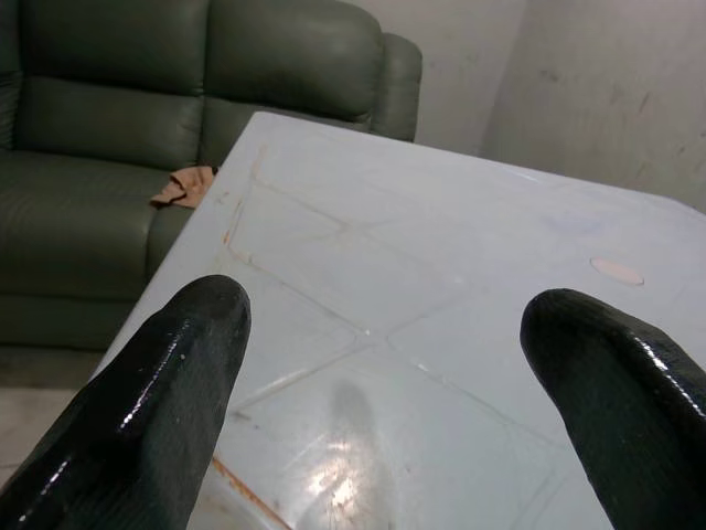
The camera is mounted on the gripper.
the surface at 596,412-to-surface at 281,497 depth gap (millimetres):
84
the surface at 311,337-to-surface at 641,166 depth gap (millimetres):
731
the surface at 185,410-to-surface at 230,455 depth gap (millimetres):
103
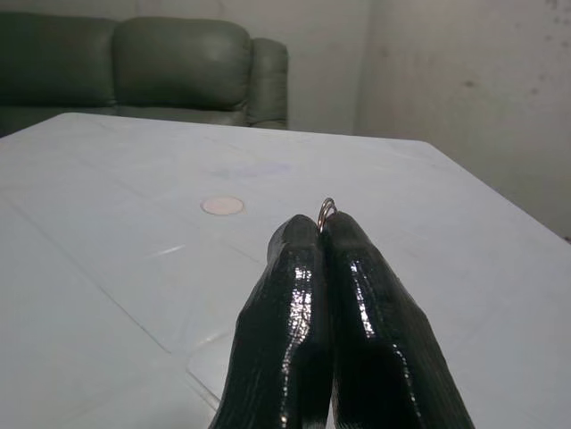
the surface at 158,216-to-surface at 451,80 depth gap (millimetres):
473
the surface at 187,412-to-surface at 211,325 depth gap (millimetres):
58
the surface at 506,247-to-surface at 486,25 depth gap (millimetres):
396
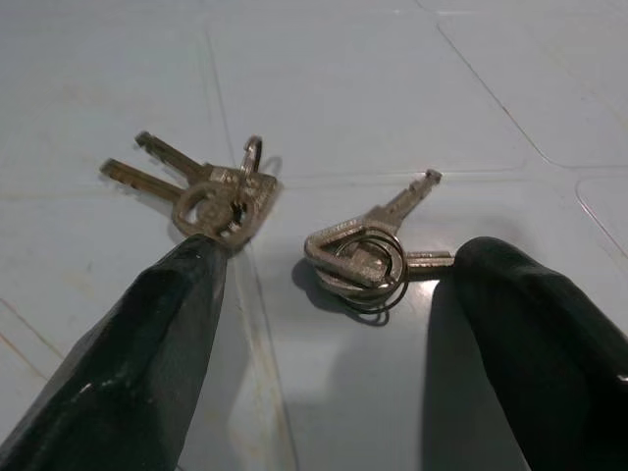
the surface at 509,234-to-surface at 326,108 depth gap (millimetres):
29
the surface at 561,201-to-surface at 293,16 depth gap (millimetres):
62
